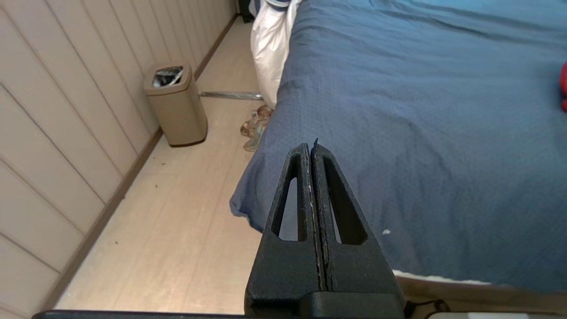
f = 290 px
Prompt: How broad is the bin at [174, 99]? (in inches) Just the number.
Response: 6.0

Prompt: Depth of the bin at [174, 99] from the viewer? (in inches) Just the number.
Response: 37.0

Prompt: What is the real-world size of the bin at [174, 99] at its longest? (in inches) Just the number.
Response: 11.9

